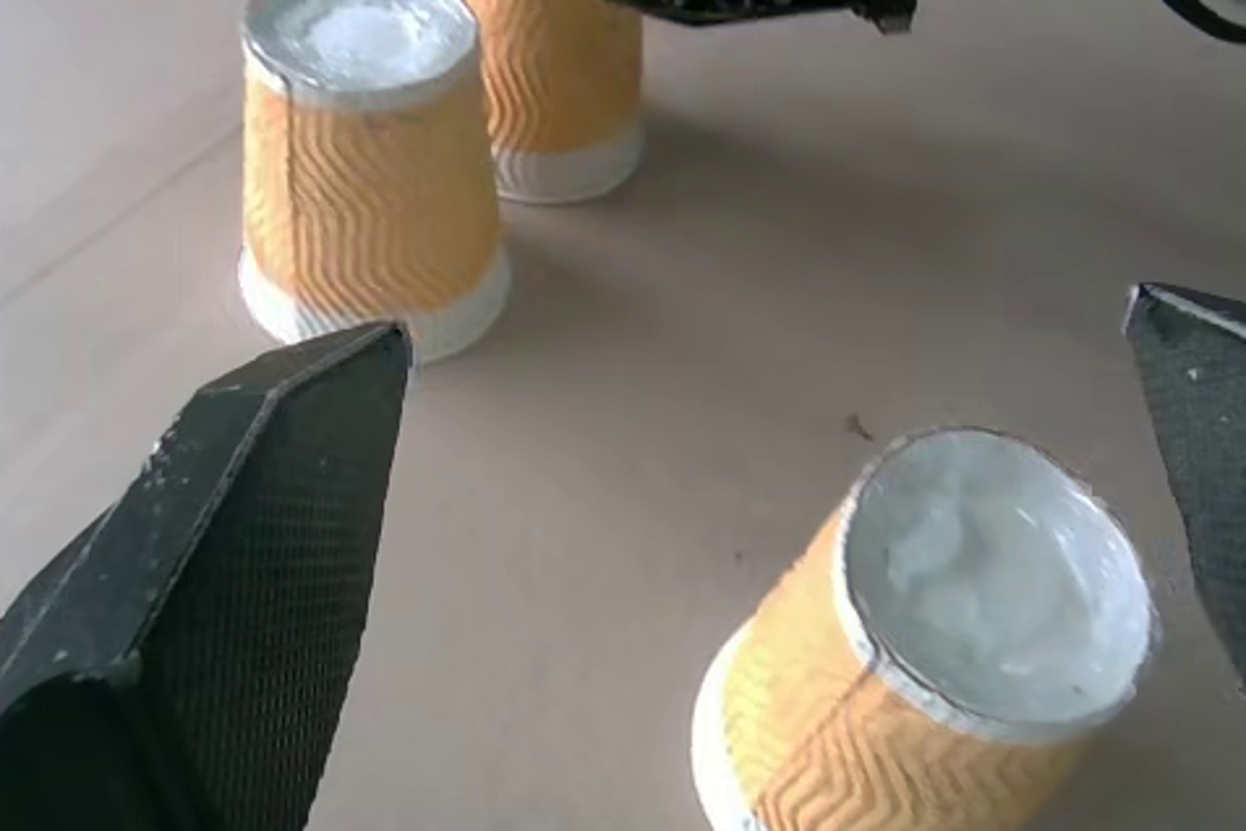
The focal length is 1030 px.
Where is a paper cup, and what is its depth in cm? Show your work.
Position in the image: (369, 176)
Edges: (247, 159), (490, 161)
Size in the image = √((490 − 247)² + (161 − 159)²) = 243 px
Real size ≈ 6.1 cm
Depth = focal length × real size ÷ size in the image = 1030 × 6.1 ÷ 243 = 25.9 cm
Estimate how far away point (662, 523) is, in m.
0.26
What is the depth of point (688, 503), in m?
0.27
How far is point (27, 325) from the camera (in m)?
0.27
